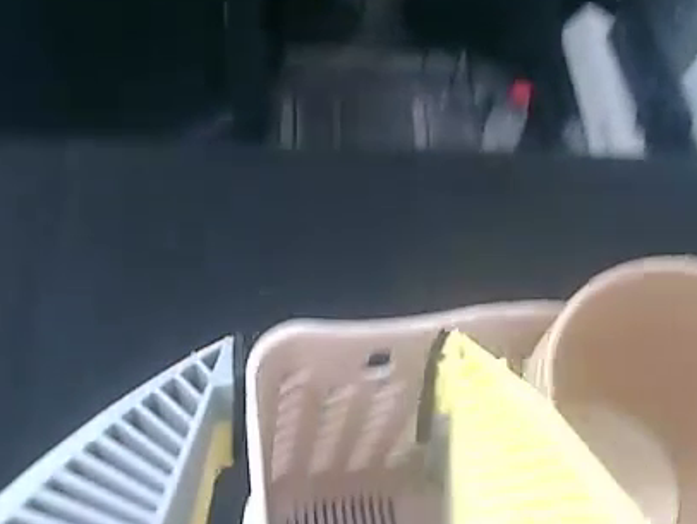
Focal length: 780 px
Which one is farther, camera-wise: the spot at pixel (234, 512) or the spot at pixel (426, 275)?
Answer:
My answer is the spot at pixel (426, 275).
What's the depth to the spot at pixel (266, 282)? (in inches)
Answer:
Looks like 15.3 inches.
what depth is the spot at pixel (241, 162) at
(in inches)
Answer:
Maybe 16.6 inches.
Is the separation between the spot at pixel (309, 262) and the camera under 30 inches?
Answer:
Yes
How far does the camera sit from the spot at pixel (246, 284)? (in inches)
Answer:
That's 15.3 inches.
